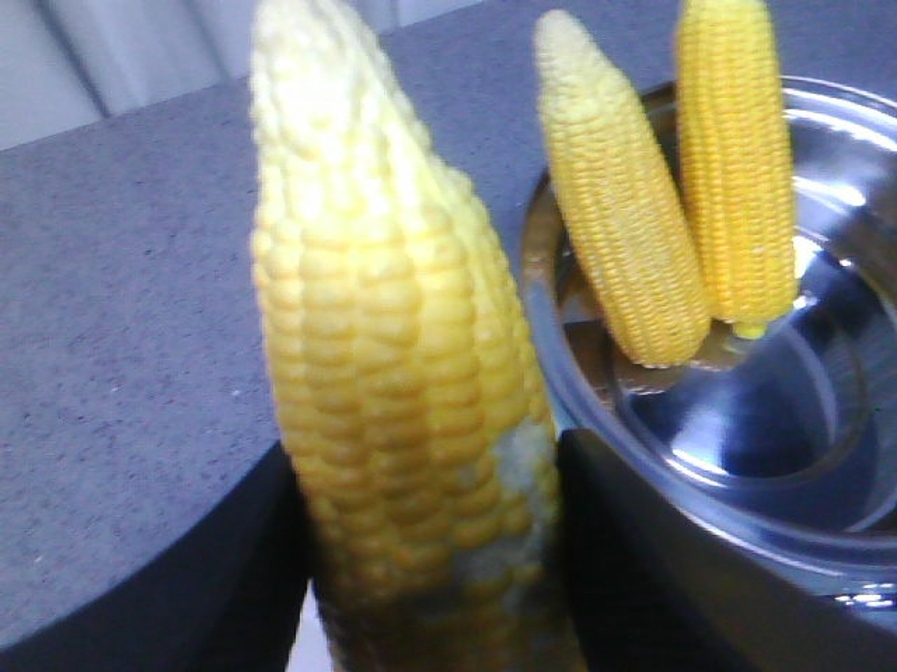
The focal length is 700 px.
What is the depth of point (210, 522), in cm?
8.9
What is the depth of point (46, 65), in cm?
48.9
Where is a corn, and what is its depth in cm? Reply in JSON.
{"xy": [618, 199], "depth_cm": 28.2}
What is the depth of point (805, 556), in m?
0.242
